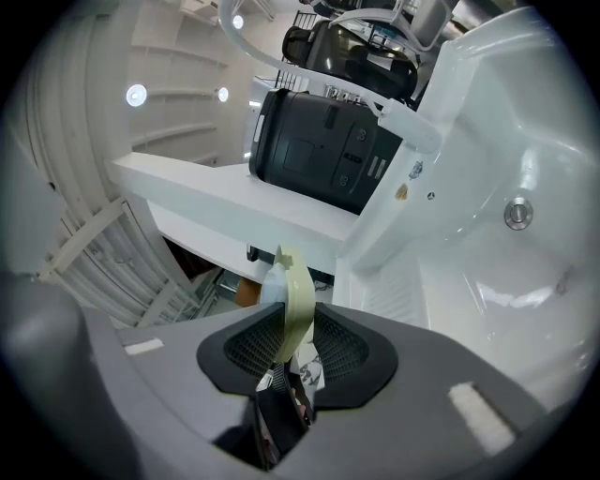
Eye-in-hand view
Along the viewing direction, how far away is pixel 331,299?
63.2 cm.
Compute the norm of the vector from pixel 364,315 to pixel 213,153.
624.7 cm.
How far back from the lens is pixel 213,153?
434.4 cm.
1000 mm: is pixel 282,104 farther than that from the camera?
Nope.
